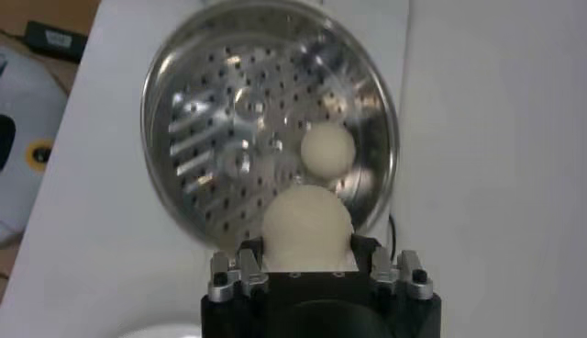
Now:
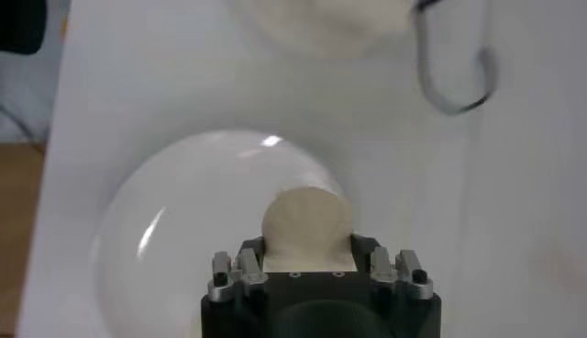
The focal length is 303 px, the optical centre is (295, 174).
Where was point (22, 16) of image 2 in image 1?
out of view
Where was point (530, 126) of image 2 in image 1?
[434, 272]
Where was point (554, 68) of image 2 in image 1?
[451, 221]
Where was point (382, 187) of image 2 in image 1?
out of view
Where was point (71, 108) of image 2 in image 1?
[14, 311]
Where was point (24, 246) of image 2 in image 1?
out of view
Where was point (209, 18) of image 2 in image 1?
[152, 215]
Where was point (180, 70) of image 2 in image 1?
[122, 263]
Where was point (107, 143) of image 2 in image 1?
out of view
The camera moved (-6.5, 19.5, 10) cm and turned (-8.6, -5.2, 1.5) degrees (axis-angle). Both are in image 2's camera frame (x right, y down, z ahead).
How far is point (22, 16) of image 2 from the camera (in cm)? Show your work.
Match in image 1: out of view, so can't triangulate
Depth ≈ 71.0 cm
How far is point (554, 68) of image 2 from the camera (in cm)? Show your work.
Match in image 1: (451, 221)
Lens distortion: small
Without the rotation = (451, 221) rotated by (8.6, 5.2, -1.5) degrees = (486, 172)
Shift in y = 172 - 68 = 104 px
Pixels from centre = 172 - 174 = -2 px
Depth = (focal length × move down - pixels from centre × move ahead) / shift = (303 × 19.5 - (-2) × 10) / 104 = (5908.5 - (-20)) / 104 = 5928.5 / 104 = 57.0 cm
